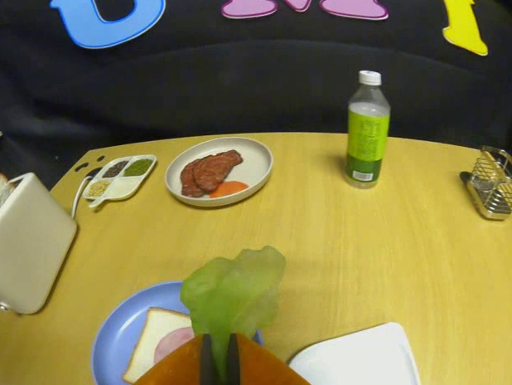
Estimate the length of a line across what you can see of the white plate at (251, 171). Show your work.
Actual span ≈ 20.9 cm
Opposite edges: (165, 184), (273, 160)
Span in the image = sqrt((273 - 165)^2 + (184 - 160)^2) = 111 px
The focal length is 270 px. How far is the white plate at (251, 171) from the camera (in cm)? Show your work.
Depth = focal length * actual span / span in the image = 270 * 20.9 / 111 = 50.8 cm
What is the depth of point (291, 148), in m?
0.53
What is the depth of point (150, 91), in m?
0.58
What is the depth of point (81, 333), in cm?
32.5
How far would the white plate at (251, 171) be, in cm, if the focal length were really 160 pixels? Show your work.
Depth = focal length * actual span / span in the image = 160 * 20.9 / 111 = 30.1 cm
